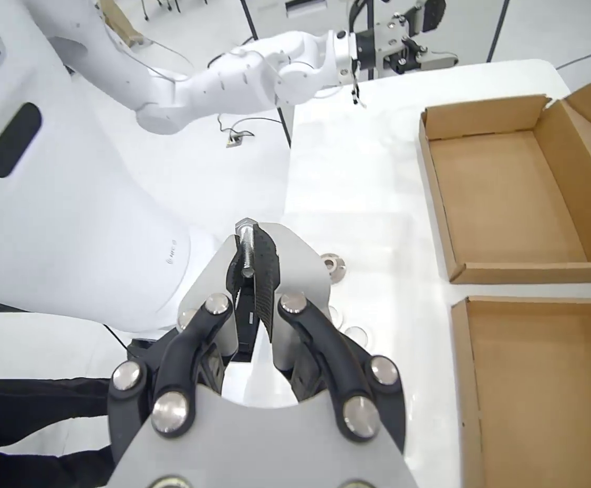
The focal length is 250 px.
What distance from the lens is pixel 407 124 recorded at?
0.558m

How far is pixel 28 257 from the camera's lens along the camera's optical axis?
0.192 meters

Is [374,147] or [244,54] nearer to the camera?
[244,54]

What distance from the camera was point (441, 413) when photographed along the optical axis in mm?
343

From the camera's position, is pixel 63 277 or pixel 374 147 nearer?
pixel 63 277

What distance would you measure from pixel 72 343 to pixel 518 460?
1.893 meters

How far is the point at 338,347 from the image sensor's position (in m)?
0.074

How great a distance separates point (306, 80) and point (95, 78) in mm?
340

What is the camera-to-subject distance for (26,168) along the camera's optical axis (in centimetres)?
17.5

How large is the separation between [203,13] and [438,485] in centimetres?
391.7

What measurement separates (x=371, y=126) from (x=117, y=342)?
4.972 ft

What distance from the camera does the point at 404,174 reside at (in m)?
0.513

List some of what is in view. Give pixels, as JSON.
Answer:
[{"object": "threaded metal bolt", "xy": [244, 246]}]

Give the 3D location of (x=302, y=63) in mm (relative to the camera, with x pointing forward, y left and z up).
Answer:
(397, -8, 287)

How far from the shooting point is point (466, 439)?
0.315 m

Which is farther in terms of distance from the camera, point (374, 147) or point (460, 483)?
point (374, 147)

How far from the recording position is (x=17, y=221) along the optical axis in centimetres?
17.4

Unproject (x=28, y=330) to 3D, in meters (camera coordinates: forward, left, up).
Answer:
(1.430, 1.779, -0.581)
